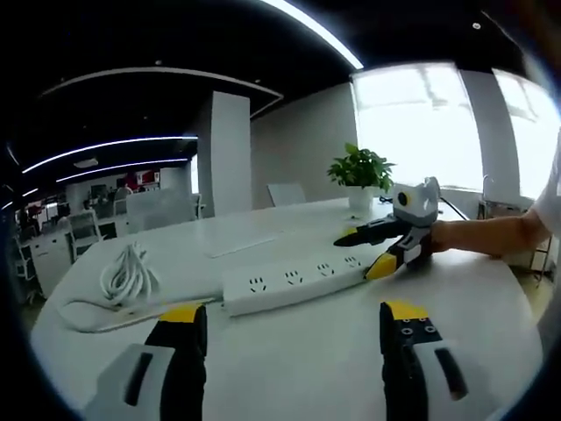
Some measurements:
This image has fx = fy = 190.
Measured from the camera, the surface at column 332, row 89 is 231 cm away.
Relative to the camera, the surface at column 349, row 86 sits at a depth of 213 cm.
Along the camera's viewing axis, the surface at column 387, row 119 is 197 cm out.
